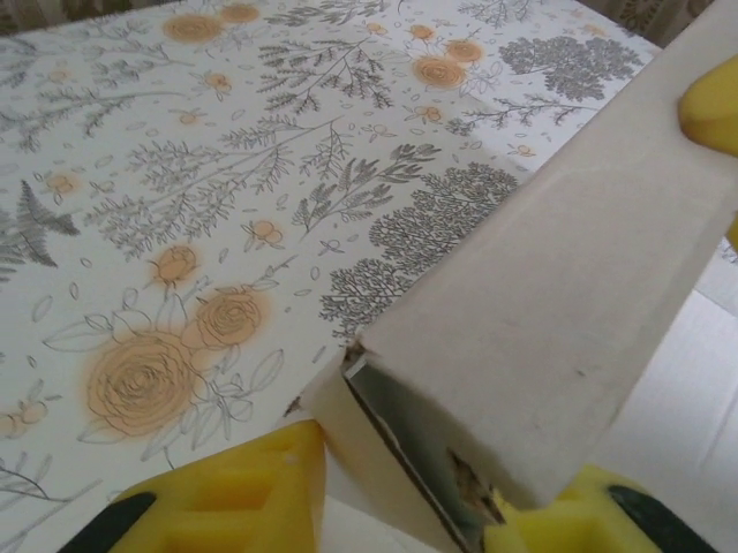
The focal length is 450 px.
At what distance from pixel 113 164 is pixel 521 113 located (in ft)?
0.857

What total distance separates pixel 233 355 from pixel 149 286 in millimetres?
53

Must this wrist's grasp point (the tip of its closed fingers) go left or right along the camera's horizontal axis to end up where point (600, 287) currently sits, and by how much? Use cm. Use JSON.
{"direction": "right", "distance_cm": 2.7}

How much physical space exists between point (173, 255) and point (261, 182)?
2.47 inches

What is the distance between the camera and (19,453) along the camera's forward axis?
0.158 m

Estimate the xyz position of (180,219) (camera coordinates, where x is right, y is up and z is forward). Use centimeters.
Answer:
(-9.7, 2.9, 22.6)

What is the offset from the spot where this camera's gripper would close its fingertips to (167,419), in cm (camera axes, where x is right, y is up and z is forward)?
(-8.0, -2.0, 7.7)

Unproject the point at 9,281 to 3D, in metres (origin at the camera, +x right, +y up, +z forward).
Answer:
(-0.159, -0.002, 0.195)

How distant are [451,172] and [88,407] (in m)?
0.217

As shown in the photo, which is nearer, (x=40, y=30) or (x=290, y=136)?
(x=290, y=136)

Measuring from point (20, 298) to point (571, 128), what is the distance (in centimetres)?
33.4

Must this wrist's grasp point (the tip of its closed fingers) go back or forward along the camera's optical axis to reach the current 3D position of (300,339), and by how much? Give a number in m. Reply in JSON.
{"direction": "forward", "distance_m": 0.103}

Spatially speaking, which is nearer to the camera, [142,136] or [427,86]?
[142,136]

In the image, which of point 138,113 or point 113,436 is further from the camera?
point 138,113

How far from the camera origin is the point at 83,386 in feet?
0.570

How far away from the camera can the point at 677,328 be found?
0.737 ft

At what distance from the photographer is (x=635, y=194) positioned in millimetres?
67

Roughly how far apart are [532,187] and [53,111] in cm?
29.5

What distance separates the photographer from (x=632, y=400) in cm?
19.9

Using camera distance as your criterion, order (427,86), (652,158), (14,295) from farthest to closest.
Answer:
1. (427,86)
2. (14,295)
3. (652,158)

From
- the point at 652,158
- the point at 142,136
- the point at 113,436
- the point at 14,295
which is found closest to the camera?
the point at 652,158

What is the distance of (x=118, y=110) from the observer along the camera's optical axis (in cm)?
26.5

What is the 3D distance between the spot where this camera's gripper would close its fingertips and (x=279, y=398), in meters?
0.097

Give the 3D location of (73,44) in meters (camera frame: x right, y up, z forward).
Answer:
(-0.200, 0.155, 0.297)

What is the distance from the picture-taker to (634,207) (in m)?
0.065

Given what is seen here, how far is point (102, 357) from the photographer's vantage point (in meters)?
0.181

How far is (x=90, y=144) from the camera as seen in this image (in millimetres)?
247
